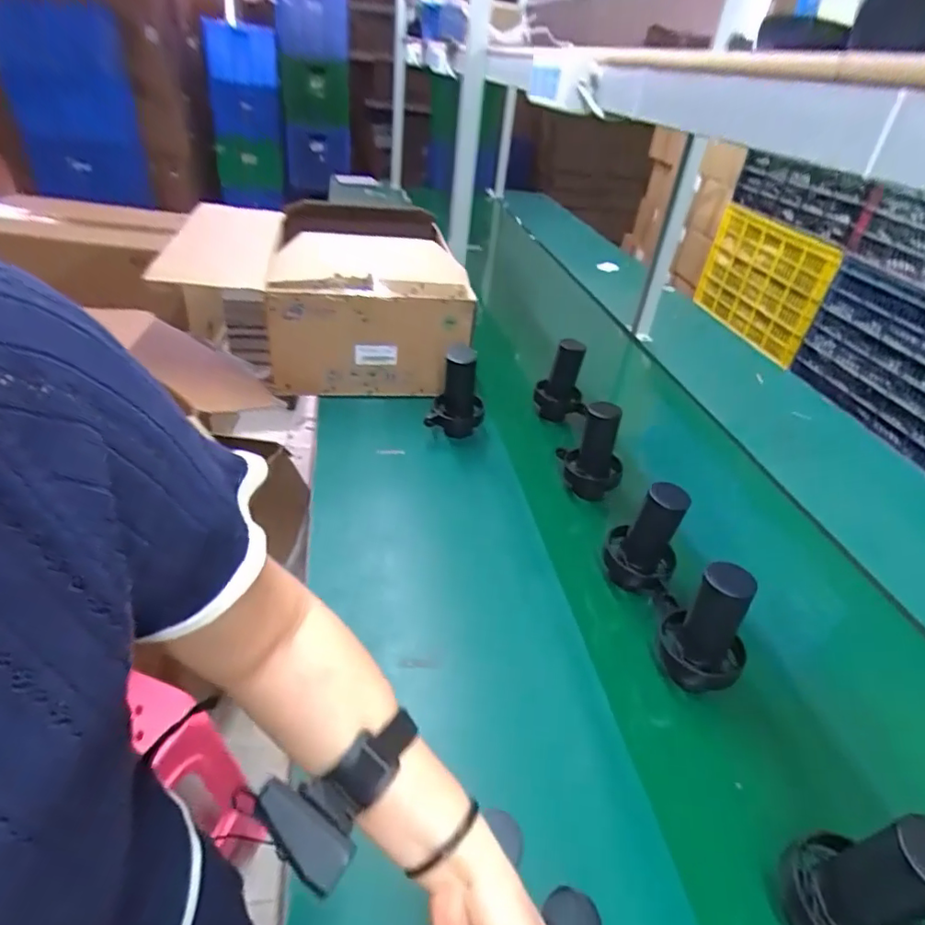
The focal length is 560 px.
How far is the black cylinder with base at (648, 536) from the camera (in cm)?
76.7
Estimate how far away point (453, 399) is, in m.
0.958
